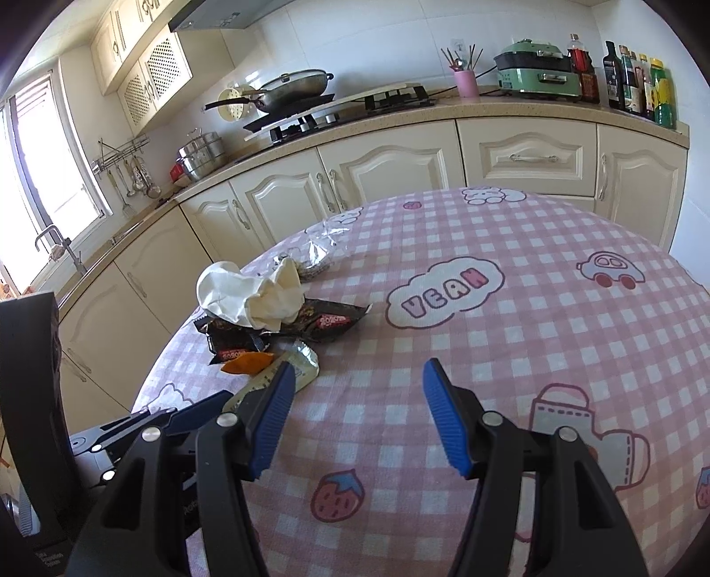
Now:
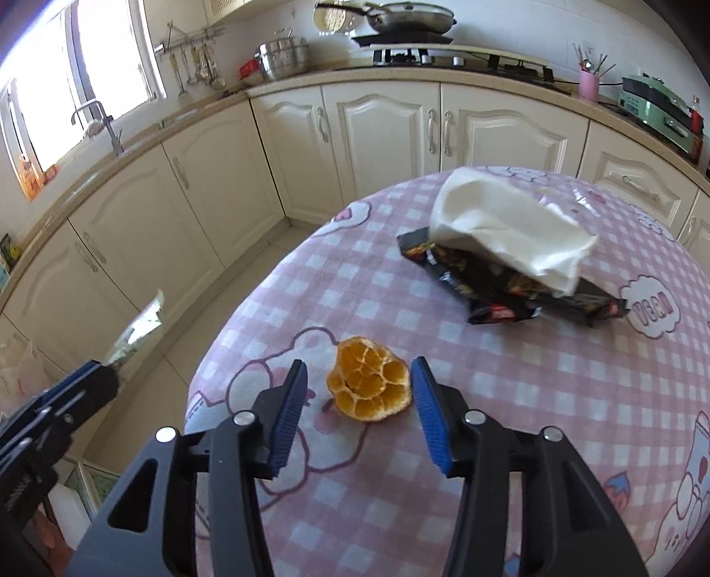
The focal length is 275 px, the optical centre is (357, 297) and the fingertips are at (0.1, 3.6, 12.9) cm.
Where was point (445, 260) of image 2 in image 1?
[221, 328]
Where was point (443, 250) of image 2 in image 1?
[220, 321]
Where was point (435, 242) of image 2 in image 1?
[212, 318]
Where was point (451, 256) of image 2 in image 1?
[224, 324]
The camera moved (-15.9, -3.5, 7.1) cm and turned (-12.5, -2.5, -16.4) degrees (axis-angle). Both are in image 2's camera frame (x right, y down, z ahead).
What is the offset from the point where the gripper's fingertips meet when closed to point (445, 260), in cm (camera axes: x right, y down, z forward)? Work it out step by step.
Match in image 1: (221, 328)
Lens distortion: too large to triangulate
Depth by eye ≈ 14.6 cm
Right of the camera ≈ 4.8 cm
Down from the camera ≈ -2.1 cm
From the fingertips = (right, down, depth) - fingertips = (4.8, -2.1, 14.6) - (0.1, 3.6, 12.9) = (4.7, -5.7, 1.7) cm
Is that point where the fingertips would close? no
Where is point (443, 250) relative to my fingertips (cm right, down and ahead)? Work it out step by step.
Match in image 1: (220, 321)
Lens distortion: too large to triangulate
Depth by eye ≈ 15.2 cm
Right of the camera ≈ 5.0 cm
Down from the camera ≈ -2.7 cm
From the fingertips = (right, down, depth) - fingertips = (5.0, -2.7, 15.2) - (0.1, 3.6, 12.9) = (4.9, -6.3, 2.3) cm
Is that point where the fingertips would close? no
